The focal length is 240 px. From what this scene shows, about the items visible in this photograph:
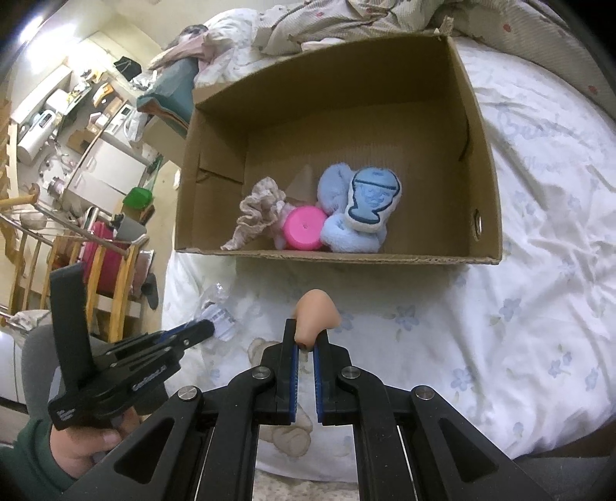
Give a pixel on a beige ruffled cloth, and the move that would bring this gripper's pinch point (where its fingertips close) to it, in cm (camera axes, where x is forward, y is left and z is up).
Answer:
(258,212), offset (7.2, 4.3, 8.4)

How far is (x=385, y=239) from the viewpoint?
21.8 centimetres

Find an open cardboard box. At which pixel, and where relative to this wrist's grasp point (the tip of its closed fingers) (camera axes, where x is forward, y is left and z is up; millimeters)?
[346, 256], offset (20, -25, 43)

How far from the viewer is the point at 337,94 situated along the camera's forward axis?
0.206 meters

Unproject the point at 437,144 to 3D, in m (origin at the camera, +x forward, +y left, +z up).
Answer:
(0.191, -0.135, 0.125)

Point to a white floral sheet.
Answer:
(519, 308)

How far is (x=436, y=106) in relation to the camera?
0.185 meters

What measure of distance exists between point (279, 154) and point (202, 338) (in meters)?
0.234

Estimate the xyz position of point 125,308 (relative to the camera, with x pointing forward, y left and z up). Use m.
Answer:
(1.171, 1.148, -0.265)

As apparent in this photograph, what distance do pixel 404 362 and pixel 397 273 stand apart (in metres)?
0.081

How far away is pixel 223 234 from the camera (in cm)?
28.4

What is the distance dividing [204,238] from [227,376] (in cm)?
16.2

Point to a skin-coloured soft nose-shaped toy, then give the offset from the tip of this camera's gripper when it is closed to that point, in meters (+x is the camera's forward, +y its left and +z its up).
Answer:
[316, 314], offset (-0.014, -0.004, 0.013)

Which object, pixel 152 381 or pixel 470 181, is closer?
pixel 152 381

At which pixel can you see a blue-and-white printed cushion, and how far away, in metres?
[371,196], 0.173 metres

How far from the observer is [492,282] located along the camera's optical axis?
0.533ft

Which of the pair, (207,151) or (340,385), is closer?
(340,385)

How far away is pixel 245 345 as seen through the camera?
252mm

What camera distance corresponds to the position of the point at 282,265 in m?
0.263

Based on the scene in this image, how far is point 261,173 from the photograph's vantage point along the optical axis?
0.293 metres

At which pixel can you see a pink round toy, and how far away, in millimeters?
[302,227], 227 millimeters

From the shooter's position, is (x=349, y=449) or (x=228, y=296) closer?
(x=349, y=449)

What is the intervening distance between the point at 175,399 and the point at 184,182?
0.234 meters
